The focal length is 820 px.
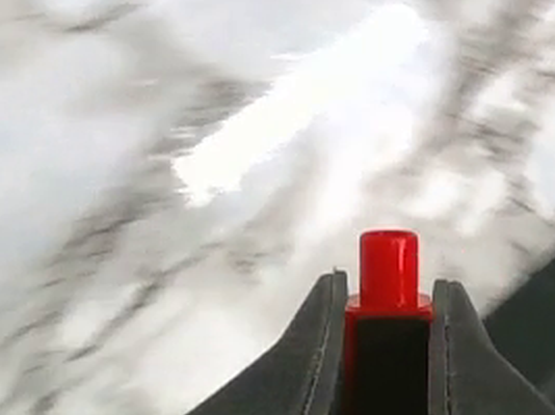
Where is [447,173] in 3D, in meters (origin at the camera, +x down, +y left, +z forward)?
(-0.011, -0.057, 0.268)

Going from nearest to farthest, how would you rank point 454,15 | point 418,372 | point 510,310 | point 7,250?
point 418,372 < point 7,250 < point 454,15 < point 510,310

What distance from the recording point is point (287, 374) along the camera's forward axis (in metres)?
0.100

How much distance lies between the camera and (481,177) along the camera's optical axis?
273 millimetres

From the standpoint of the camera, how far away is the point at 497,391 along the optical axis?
90 mm

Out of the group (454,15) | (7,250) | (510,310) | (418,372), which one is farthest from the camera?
(510,310)

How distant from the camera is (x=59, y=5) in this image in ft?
0.713

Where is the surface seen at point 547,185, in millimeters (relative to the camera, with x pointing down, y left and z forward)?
(-8, -98, 285)

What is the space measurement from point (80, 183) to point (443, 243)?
0.117 meters

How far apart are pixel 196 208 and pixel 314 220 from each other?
0.037 meters

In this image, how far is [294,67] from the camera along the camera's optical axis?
24.3cm

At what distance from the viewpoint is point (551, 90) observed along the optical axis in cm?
28.0

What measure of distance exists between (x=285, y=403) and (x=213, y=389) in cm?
16.0

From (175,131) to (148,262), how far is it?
3.7cm

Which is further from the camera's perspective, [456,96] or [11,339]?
[456,96]

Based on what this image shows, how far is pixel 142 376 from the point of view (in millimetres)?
239

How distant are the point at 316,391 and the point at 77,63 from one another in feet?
0.490

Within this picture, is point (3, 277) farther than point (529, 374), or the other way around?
point (529, 374)

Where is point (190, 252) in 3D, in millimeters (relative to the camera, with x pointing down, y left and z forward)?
(13, 23, 239)

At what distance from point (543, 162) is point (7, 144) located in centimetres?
17.4

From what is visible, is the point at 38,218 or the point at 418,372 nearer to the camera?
the point at 418,372

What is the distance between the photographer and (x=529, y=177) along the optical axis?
0.281 metres

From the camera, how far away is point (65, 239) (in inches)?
8.89
